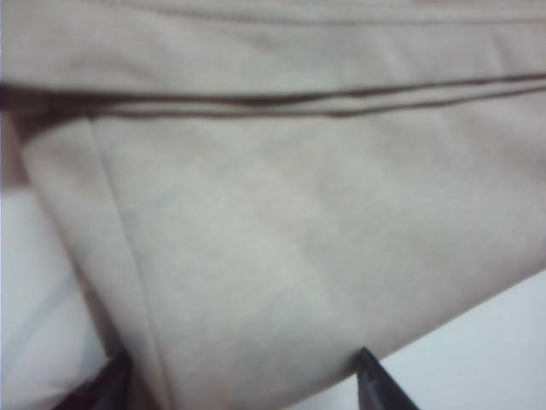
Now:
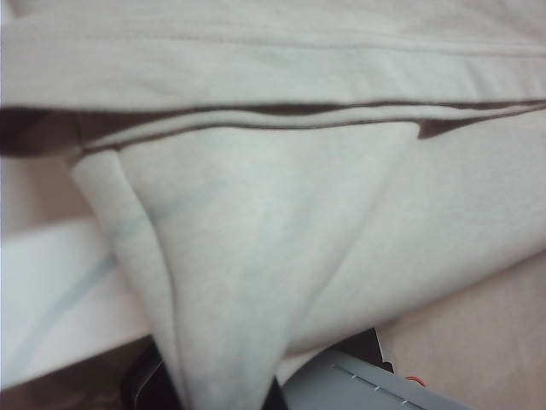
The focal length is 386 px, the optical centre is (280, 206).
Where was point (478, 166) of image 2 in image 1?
out of view
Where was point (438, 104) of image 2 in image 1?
moved
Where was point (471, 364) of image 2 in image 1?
out of view
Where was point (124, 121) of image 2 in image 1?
moved
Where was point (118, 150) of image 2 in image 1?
moved
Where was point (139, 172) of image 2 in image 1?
moved
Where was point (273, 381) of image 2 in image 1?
on the gripper
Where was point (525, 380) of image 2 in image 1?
out of view
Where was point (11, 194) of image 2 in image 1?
out of view
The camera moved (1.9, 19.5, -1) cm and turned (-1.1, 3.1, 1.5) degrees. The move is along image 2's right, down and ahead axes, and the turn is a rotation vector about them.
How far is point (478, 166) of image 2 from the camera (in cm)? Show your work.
Same point in image 1: out of view, so can't triangulate
Estimated depth ≈ 16.6 cm
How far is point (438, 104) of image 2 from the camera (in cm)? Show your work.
Same point in image 1: it moved, so can't triangulate
Estimated depth ≈ 15.7 cm
